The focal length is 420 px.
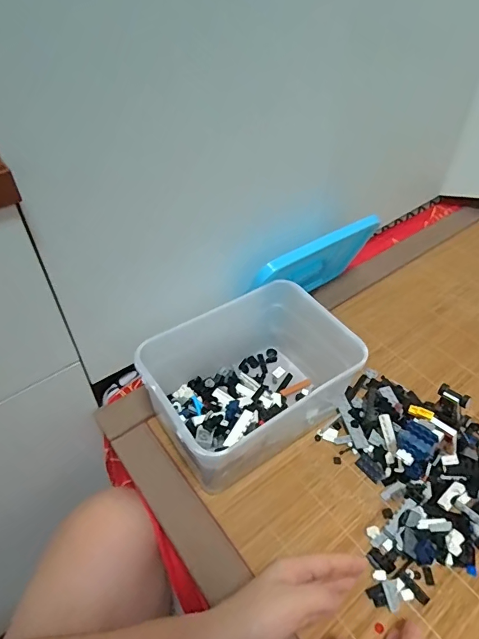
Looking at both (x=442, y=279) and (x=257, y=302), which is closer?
(x=257, y=302)

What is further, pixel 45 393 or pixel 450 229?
pixel 450 229

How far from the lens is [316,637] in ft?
1.222

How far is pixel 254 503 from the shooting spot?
0.452 meters

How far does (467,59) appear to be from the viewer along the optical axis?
24.75 inches

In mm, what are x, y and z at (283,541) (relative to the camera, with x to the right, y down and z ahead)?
(44, 223, 428)

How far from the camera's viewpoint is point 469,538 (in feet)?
1.405

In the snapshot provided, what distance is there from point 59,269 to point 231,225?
0.213 meters

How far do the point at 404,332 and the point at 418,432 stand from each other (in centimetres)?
21.7

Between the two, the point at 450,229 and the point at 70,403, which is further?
the point at 450,229

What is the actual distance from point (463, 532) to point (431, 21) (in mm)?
602

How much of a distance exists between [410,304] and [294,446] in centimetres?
32.0

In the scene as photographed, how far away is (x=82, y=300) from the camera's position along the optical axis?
440 mm

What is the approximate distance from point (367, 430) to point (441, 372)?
0.161 m

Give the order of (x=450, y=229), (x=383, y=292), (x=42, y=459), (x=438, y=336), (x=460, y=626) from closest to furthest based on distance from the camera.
(x=460, y=626)
(x=42, y=459)
(x=438, y=336)
(x=383, y=292)
(x=450, y=229)

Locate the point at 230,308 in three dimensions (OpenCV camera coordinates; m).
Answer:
(-0.010, -0.013, 0.504)

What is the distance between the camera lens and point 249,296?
20.05 inches

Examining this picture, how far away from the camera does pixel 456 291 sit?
0.696m

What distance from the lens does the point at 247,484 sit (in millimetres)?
467

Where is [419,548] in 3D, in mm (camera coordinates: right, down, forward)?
(176, 222, 413)

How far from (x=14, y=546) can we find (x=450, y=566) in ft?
1.597

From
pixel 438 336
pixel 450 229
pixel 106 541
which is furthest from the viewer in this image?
pixel 450 229

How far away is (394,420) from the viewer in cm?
49.8
